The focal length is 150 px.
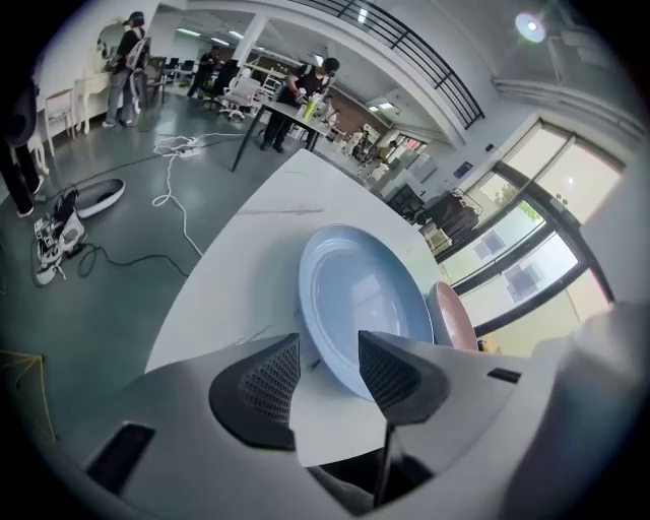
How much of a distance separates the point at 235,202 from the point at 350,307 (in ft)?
4.410

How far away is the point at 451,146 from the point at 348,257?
5.017 m

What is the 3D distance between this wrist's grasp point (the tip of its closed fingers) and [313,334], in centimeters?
2.3

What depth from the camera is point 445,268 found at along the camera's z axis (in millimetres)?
2605

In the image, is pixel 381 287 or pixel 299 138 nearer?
pixel 381 287

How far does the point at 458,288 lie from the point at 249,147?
4.018m

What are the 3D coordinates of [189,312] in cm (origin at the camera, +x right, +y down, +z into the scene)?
(-11.6, 4.5, 10.1)

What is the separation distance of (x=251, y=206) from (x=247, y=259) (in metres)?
0.092

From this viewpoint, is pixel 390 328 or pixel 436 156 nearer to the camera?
pixel 390 328

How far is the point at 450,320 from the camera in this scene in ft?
1.204

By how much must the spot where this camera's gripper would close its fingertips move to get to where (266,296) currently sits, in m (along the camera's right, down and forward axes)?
(-0.070, -0.015, 0.042)

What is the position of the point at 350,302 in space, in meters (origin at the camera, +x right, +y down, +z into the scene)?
(0.034, 0.061, 0.212)

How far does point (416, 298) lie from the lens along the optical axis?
10.34 inches

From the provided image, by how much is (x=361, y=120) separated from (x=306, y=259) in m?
6.498

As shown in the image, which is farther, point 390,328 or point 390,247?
point 390,247

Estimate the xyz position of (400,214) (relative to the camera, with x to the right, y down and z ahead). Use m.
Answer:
(1.764, -1.063, 3.401)

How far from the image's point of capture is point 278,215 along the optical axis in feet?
0.745

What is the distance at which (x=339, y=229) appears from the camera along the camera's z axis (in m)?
0.238

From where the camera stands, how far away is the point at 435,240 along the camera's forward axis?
3.149m

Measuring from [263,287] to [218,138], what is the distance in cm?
252.1

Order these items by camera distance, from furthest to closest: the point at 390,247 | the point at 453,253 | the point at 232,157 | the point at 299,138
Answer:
the point at 299,138
the point at 453,253
the point at 232,157
the point at 390,247

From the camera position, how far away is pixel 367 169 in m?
4.209

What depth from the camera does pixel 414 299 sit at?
0.263 meters

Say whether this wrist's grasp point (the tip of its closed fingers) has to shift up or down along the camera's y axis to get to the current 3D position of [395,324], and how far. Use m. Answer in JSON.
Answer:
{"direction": "down", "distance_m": 0.058}

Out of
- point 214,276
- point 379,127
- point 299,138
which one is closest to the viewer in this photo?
point 214,276

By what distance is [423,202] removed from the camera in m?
3.112

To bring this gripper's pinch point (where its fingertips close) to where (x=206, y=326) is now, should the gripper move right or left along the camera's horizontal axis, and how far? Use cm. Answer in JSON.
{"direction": "left", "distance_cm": 10.9}
